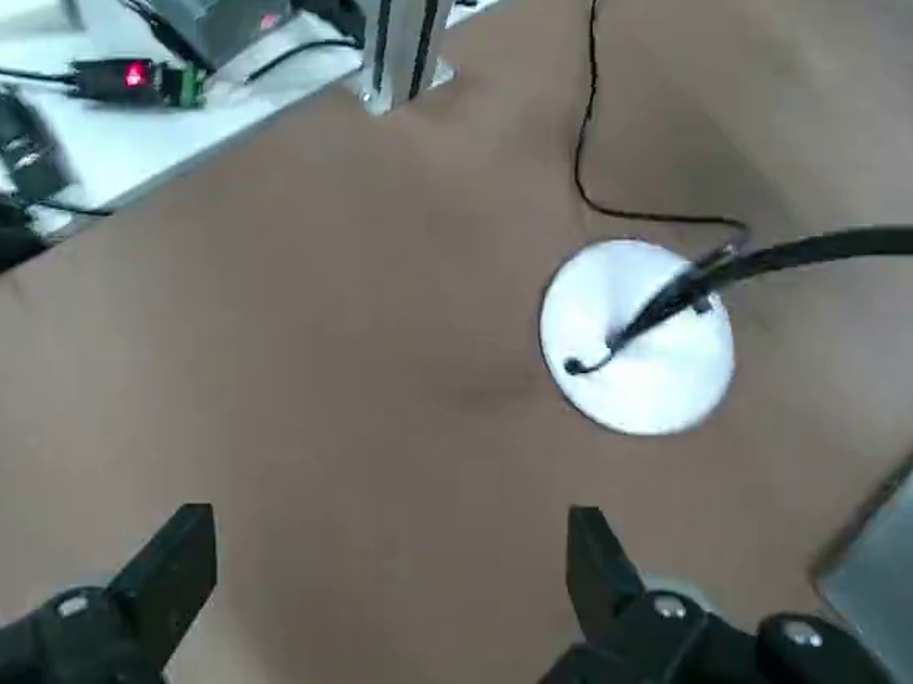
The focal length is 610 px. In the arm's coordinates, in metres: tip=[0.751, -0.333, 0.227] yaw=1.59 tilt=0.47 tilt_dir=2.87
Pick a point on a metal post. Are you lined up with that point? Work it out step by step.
Metal post: pixel (406, 14)
Where the gripper would land: (367, 519)
Offset right in the picture ≈ 0.012 m
Offset up in the picture ≈ 0.287 m
Picture right, in the arm's axes = (cos(yaw), sin(yaw)) = (cos(1.59), sin(1.59)) = (-0.019, 1.000)
Picture up, in the arm's axes = (-sin(yaw), cos(yaw)) = (-1.000, -0.019)
Move = offset right × picture right + offset up × picture up = 0.012 × (-0.019, 1.000) + 0.287 × (-1.000, -0.019) = (-0.287, 0.007) m
Goal = tip + move = (0.751, -0.333) + (-0.287, 0.007) = (0.464, -0.326) m
Length of the move = √((-0.287)² + 0.007²) = 0.287 m
Lined up (within 0.02 m)? 0.287 ≥ 0.02, so no
